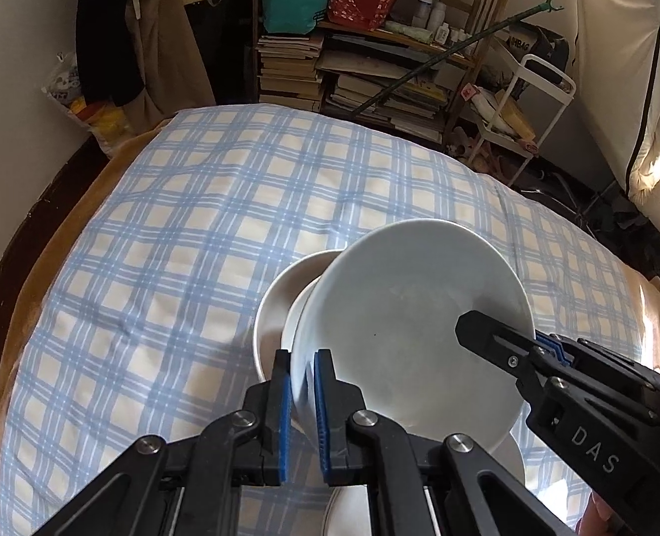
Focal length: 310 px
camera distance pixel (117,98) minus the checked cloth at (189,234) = 34.7 cm
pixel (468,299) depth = 13.7 cm
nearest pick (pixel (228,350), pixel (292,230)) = pixel (228,350)
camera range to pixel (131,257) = 26.3 cm
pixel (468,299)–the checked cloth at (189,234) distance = 25.1 cm
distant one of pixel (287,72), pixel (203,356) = pixel (287,72)
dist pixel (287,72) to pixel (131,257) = 80.7 cm
